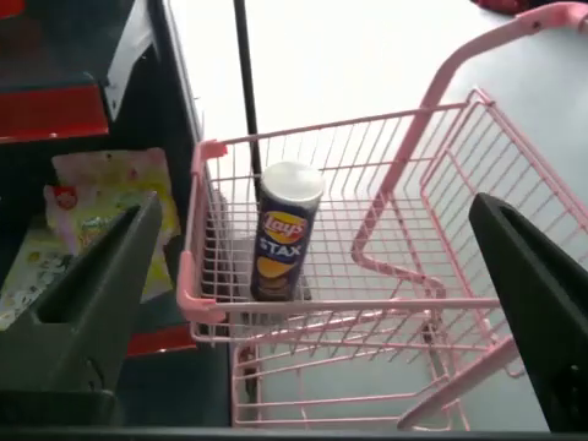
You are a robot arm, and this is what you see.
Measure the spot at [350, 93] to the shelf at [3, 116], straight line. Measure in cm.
207.4 cm
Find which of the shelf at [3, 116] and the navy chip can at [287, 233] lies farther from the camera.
The navy chip can is the more distant one.
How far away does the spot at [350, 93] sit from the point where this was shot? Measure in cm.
Depth: 223.4 cm.
